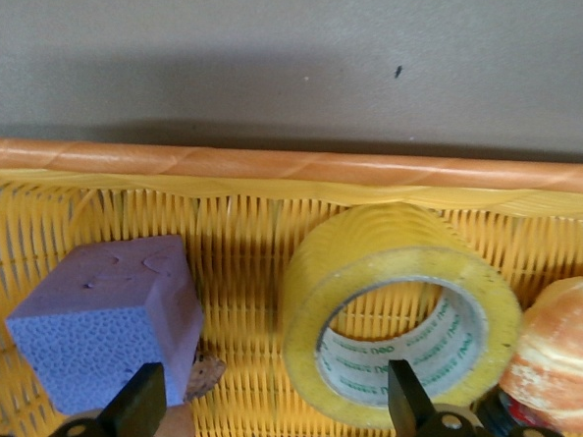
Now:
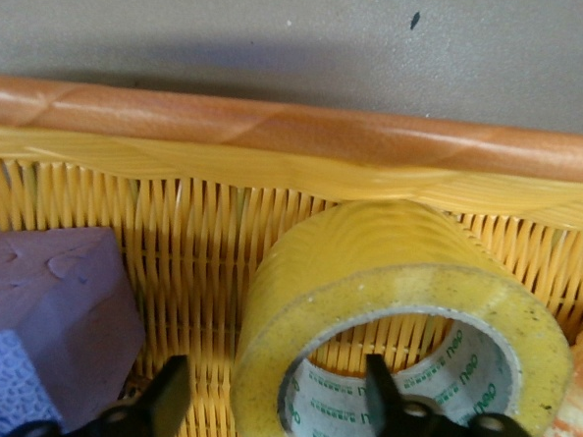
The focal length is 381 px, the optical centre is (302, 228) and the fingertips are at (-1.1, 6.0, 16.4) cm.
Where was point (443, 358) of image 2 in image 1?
[435, 321]
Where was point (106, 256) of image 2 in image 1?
[179, 256]
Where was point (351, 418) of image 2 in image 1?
[367, 370]
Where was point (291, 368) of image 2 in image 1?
[324, 325]
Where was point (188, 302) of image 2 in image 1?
[236, 290]
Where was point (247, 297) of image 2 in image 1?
[283, 281]
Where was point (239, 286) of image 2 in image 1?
[276, 274]
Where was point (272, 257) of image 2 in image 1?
[302, 250]
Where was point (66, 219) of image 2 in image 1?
[144, 230]
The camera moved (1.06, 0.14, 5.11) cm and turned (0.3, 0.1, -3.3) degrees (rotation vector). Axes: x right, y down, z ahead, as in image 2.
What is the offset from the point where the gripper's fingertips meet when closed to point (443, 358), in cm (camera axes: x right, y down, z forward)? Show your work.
Match in image 1: (435, 321)
Lens distortion: small
With the camera's turn undone = (435, 321) rotated by (-0.3, -0.1, 3.3) degrees = (429, 331)
Parallax in y = 331 - 358 = -27 px
Pixels from centre = 331 - 228 = 103 px
Depth = (focal length * move down - pixels from centre * move ahead) / parallax = (381 * 0.14 - 103 * 5.11) / (-27) = (53.34 - 526.33) / (-27) = -472.99 / (-27) = 17.5 cm
Right of the camera = (x - centre x) * depth / focal length = (443 - 302) * 17.5 / 381 = 6.5 cm
Down from the camera = (y - centre y) * depth / focal length = (358 - 228) * 17.5 / 381 = 6.0 cm
From the fingertips = (right, down, depth) - fingertips = (6.5, 6.0, 17.5) - (-1.1, 6.0, 16.4) = (7.6, 0.0, 1.1) cm
Would closing now pinch that exact spot? no
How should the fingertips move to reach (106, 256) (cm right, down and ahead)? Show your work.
Match in image 1: (179, 256)
Lens distortion: small
With the camera's turn undone = (179, 256) rotated by (-0.3, -0.1, 3.3) degrees = (177, 251)
Parallax in x = 177 - 106 = 71 px
Pixels from centre = 177 - 302 = -125 px
Depth = (focal length * move right - pixels from centre * move ahead) / parallax = (381 * 1.06 - (-125) * 5.11) / 71 = (403.86 - (-638.75)) / 71 = 1042.61 / 71 = 14.7 cm
Right of the camera = (x - centre x) * depth / focal length = (106 - 302) * 14.7 / 381 = -7.6 cm
Down from the camera = (y - centre y) * depth / focal length = (256 - 228) * 14.7 / 381 = 1.1 cm
From the fingertips = (right, down, depth) - fingertips = (-7.6, 1.1, 14.7) - (-1.1, 6.0, 16.4) = (-6.5, -4.9, -1.7) cm
Would closing now pinch that exact spot? no
